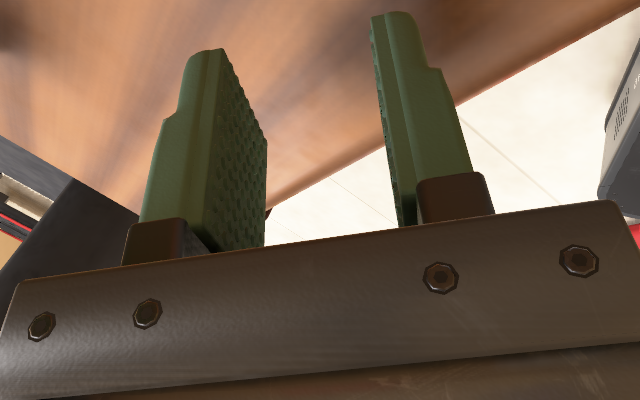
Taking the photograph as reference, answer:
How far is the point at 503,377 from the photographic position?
0.054 m

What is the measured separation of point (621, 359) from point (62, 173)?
1175mm

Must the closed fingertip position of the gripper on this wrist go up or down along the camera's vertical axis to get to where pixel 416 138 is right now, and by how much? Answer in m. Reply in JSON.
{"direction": "down", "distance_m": 0.020}

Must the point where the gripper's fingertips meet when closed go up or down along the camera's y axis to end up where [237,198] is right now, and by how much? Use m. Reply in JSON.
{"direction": "down", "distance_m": 0.030}

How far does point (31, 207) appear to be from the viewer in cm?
404.0

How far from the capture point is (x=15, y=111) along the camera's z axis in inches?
11.22

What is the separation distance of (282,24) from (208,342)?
4.16 inches

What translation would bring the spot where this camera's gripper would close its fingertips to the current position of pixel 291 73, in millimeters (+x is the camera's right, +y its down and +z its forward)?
(-7, -12, 30)

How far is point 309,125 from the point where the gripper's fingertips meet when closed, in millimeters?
51

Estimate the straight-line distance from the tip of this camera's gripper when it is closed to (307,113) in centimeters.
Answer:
4.5

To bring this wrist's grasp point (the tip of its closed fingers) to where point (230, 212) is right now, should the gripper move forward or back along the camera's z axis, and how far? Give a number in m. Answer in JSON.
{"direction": "back", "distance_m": 0.026}

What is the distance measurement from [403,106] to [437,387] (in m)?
0.054

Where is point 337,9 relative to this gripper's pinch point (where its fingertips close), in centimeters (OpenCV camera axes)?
(0.7, -2.2, 0.0)

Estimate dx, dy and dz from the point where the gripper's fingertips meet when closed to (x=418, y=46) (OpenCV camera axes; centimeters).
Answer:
(2.4, -0.2, -2.8)

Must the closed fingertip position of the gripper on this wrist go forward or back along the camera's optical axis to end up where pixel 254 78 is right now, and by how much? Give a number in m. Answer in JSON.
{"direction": "forward", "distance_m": 0.040}

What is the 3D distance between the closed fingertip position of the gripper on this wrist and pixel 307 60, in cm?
2.6

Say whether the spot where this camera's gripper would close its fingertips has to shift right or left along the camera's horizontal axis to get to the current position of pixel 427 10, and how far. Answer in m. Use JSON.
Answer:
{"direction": "right", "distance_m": 0.030}

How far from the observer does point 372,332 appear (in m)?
0.061

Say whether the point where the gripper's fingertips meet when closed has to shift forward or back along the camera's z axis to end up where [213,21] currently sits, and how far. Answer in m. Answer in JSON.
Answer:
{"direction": "forward", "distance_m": 0.023}

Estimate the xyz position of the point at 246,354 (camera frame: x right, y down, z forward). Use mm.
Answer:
(-10, 21, 63)
